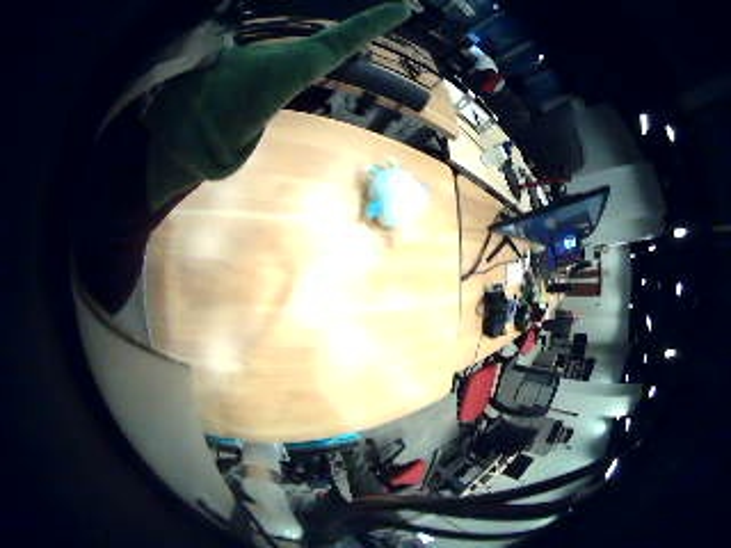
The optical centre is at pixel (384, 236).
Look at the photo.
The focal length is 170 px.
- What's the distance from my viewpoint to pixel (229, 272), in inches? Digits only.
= 9.0
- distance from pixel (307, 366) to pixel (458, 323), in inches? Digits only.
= 16.3
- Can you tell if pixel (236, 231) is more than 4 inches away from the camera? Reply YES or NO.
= YES.
